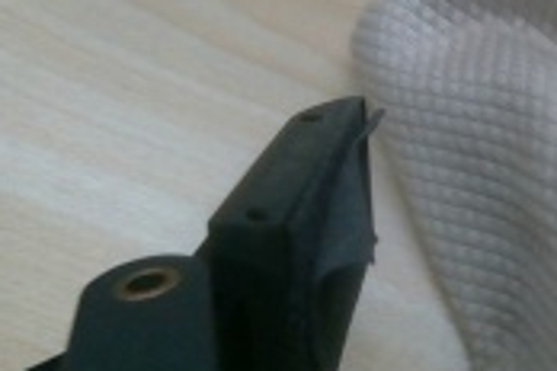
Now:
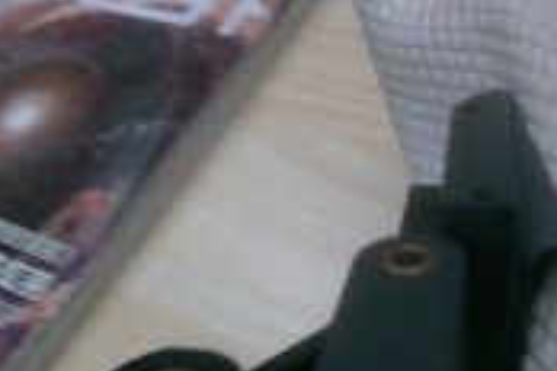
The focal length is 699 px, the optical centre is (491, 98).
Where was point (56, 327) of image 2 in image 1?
out of view
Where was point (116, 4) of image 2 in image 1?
out of view
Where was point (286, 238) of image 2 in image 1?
[96, 80]
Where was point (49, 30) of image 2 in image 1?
out of view
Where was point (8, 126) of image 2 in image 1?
out of view
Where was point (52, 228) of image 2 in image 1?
out of view
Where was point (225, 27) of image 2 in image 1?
out of view
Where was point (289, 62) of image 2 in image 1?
out of view
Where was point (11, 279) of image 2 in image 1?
out of view
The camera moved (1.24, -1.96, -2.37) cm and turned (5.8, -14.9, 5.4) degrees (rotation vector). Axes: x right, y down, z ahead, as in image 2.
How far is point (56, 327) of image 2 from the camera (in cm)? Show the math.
Same point in image 1: out of view, so can't triangulate
Estimated depth ≈ 17.4 cm
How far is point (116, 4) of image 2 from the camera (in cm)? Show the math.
Same point in image 1: out of view, so can't triangulate
Estimated depth ≈ 24.9 cm
